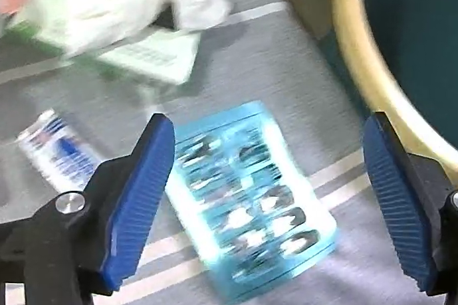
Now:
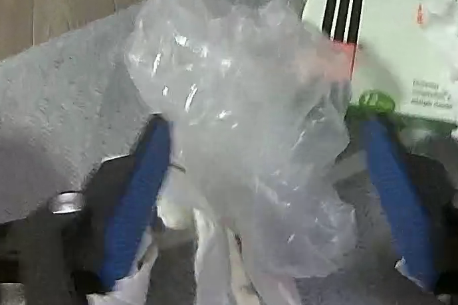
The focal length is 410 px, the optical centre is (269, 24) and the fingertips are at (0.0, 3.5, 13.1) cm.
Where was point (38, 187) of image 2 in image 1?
out of view
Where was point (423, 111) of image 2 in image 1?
[54, 38]
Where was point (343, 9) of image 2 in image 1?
out of view
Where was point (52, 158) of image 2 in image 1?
out of view
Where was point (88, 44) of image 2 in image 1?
out of view
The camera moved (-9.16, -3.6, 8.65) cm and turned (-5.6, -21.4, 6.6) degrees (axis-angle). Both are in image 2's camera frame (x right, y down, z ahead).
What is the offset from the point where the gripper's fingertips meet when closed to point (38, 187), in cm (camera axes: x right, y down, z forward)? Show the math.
In image 1: out of view, so can't triangulate
Depth by eye ≈ 14.5 cm
Right of the camera ≈ -9.9 cm
Down from the camera ≈ 6.9 cm
Offset = (right, down, depth) - fingertips = (-9.9, 6.9, 14.5) - (0.0, 3.5, 13.1) = (-9.9, 3.4, 1.4) cm
Is that point where the fingertips would close? no
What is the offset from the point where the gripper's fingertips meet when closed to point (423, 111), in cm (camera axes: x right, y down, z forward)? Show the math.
In image 1: (54, 38)
Lens distortion: too large to triangulate
Depth by eye ≈ 13.9 cm
Right of the camera ≈ 5.6 cm
Down from the camera ≈ 3.2 cm
Offset = (right, down, depth) - fingertips = (5.6, 3.2, 13.9) - (0.0, 3.5, 13.1) = (5.6, -0.3, 0.8) cm
Is that point where the fingertips would close? no
